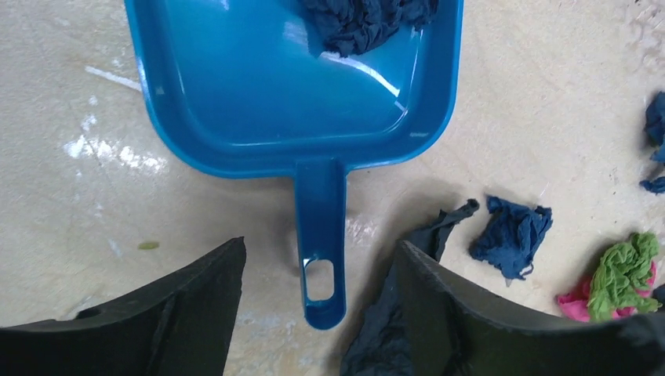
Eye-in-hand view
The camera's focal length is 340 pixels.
1. Would you say the blue handle is wider than 4.2 cm?
A) No
B) Yes
A
2. Is it the pink scrap or the blue handle that's closer to the camera?
A) the blue handle
B) the pink scrap
A
